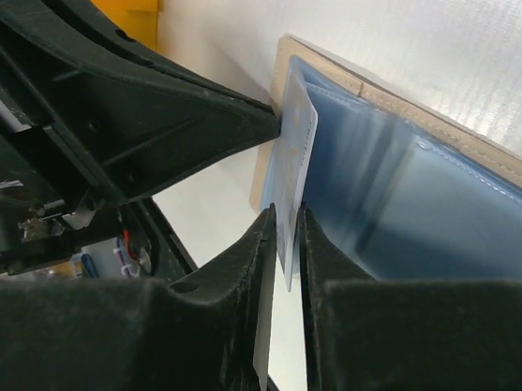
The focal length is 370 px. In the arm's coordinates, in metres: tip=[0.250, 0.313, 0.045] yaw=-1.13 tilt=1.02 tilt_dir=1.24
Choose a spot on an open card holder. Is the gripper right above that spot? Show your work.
Open card holder: pixel (450, 213)
Spot straight below the gripper: (335, 202)
Error right in the picture ≈ 0.054 m
Error up in the picture ≈ 0.010 m (as if seen from straight overhead; perspective puts the point's pixel below the landing spot)
Picture right, in the arm's axes = (cos(yaw), sin(yaw)) = (cos(-1.13), sin(-1.13)) = (0.427, -0.904)
Picture up, in the arm's axes = (-sin(yaw), cos(yaw)) = (0.904, 0.427)
Move = error right * picture right + error up * picture up = 0.054 * (0.427, -0.904) + 0.010 * (0.904, 0.427) = (0.032, -0.045) m
Goal = tip + move = (0.250, 0.313) + (0.032, -0.045) = (0.282, 0.268) m
Length of the move = sqrt(0.032^2 + (-0.045)^2) = 0.055 m
Lined up (within 0.02 m)? 0.055 >= 0.02, so no
